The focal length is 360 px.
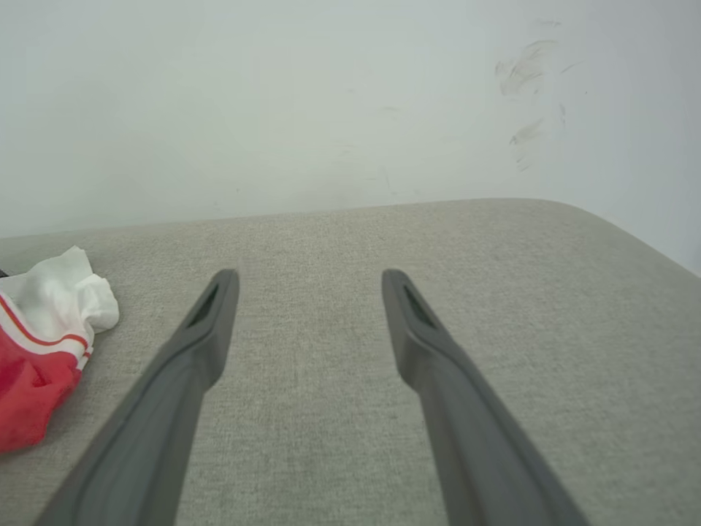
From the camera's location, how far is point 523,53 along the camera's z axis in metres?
0.507

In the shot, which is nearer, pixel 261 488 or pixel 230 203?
pixel 261 488

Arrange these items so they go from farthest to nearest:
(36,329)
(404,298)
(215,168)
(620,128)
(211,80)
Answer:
(620,128) > (215,168) > (211,80) > (36,329) > (404,298)

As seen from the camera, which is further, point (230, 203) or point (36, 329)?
point (230, 203)

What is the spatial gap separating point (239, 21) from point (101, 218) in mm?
376

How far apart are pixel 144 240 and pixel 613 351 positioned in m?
0.383

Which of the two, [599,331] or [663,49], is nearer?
[599,331]

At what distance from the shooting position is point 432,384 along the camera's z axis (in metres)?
0.078

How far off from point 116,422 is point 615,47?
27.68 inches

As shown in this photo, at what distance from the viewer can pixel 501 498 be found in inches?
2.23

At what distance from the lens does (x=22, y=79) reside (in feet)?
1.371

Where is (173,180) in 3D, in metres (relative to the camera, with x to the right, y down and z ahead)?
(-0.278, -0.130, 0.526)

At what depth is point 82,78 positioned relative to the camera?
16.97 inches

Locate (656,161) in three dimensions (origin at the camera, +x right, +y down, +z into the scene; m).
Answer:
(0.506, -0.168, 0.631)

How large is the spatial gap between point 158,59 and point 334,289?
0.421 metres

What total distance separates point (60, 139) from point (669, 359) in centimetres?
70.1

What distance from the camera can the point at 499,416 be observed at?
68 millimetres

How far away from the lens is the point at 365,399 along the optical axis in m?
0.185

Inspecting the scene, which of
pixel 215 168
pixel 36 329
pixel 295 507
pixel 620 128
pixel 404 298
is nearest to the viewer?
pixel 404 298

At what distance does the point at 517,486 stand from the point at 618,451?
0.160 metres

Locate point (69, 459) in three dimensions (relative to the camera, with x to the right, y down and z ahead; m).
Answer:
(-0.130, 0.092, 0.146)

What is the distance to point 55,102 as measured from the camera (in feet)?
1.445

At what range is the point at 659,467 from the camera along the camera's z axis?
0.168 metres
